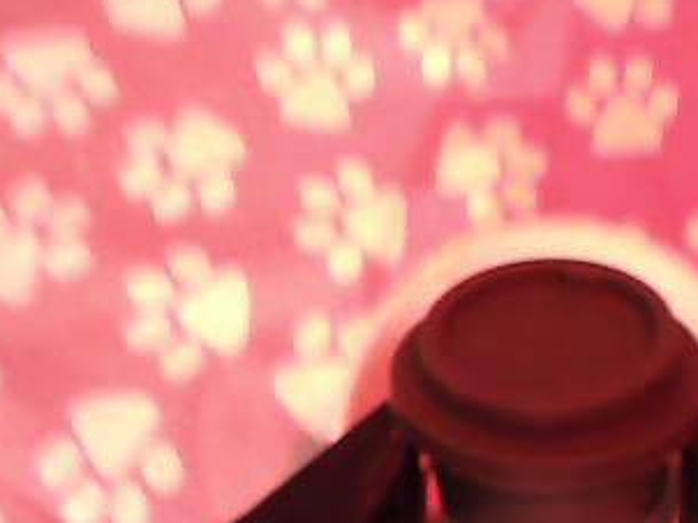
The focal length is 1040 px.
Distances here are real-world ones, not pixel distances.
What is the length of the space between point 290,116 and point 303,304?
5.5 centimetres

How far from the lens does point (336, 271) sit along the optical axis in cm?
27.8

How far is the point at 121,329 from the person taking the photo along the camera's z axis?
27.5cm

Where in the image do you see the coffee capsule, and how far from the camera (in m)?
(553, 431), 0.098 m

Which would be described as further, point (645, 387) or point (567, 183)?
point (567, 183)

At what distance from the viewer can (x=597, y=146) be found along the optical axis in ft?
0.944

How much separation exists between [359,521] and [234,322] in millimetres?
180

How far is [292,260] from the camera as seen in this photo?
0.916ft

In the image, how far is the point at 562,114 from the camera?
291 millimetres

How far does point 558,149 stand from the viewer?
288mm

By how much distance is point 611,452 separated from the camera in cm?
9.7

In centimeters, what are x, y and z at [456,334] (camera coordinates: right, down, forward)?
(1.1, 0.8, 10.9)

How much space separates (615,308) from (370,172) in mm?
180

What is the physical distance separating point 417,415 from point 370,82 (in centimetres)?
20.2

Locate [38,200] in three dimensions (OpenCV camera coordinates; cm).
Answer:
(-8.0, -1.7, 28.7)

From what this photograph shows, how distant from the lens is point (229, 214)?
0.933 ft

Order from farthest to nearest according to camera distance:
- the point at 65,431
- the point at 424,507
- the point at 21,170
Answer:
the point at 21,170 > the point at 65,431 > the point at 424,507

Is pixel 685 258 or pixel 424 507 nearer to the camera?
pixel 424 507
